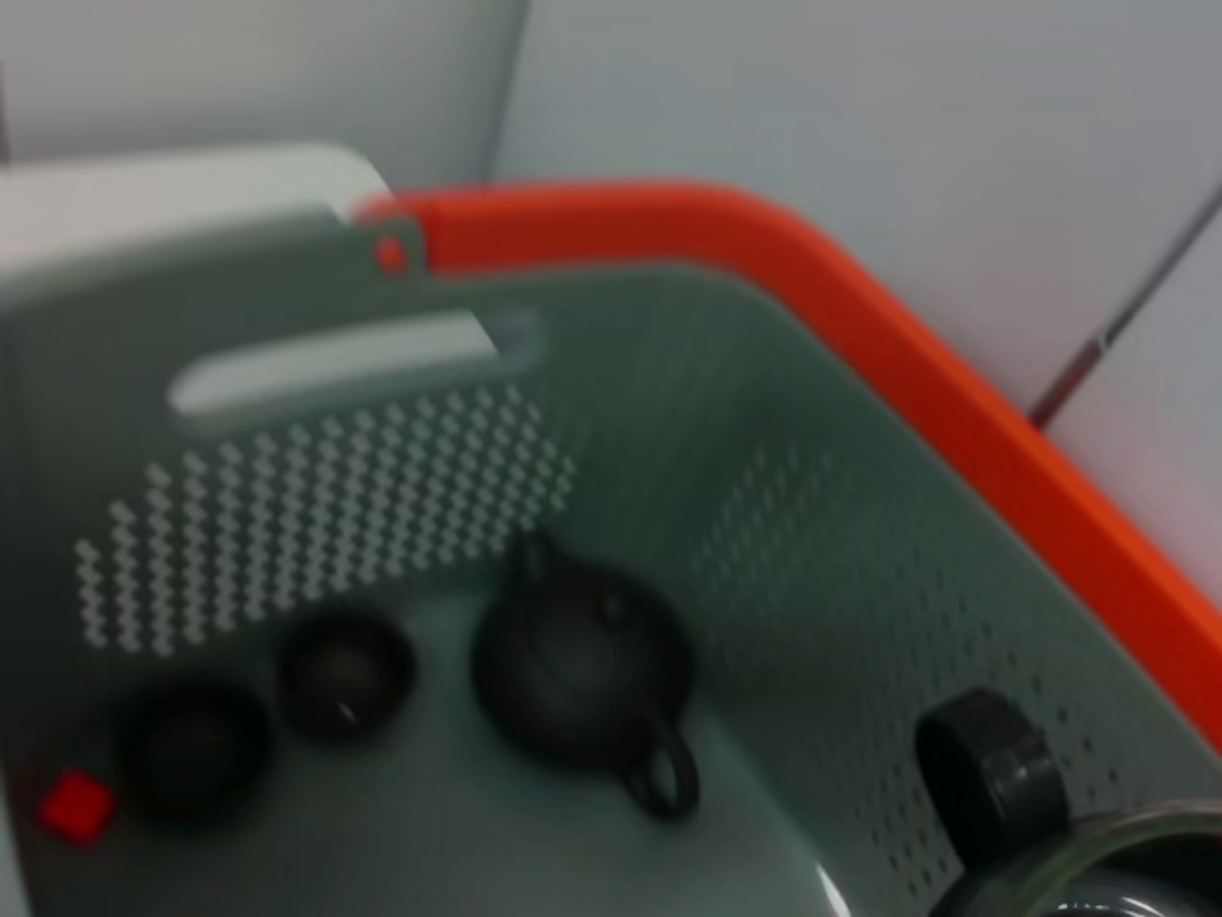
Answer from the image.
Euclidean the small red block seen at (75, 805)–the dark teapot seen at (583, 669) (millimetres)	161
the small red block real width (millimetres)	21
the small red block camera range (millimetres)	356
